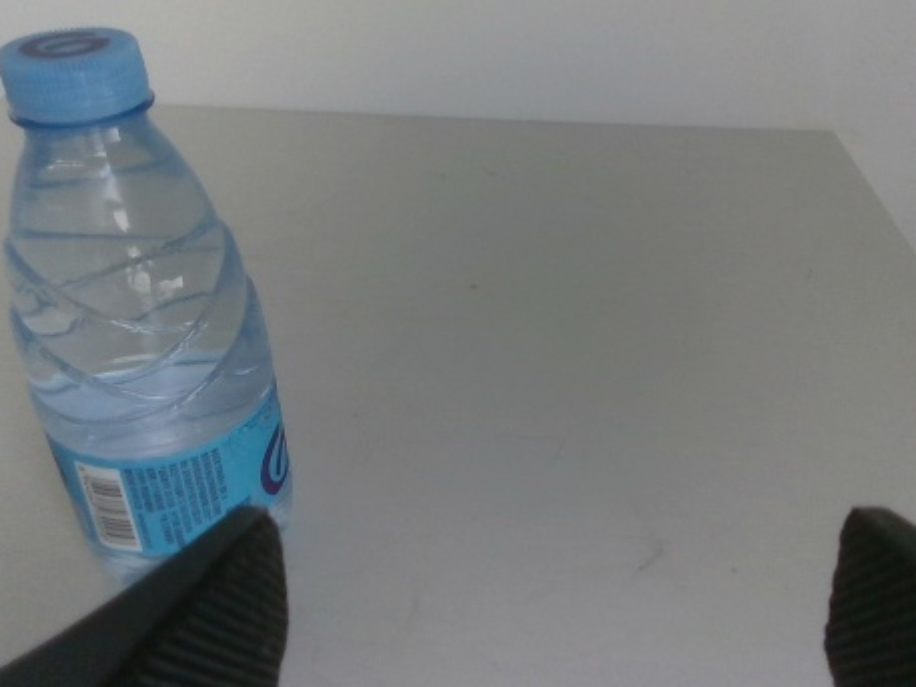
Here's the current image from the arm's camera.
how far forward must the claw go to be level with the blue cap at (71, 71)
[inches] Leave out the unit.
4.3
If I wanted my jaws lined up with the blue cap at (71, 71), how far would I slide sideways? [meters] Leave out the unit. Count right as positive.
-0.106
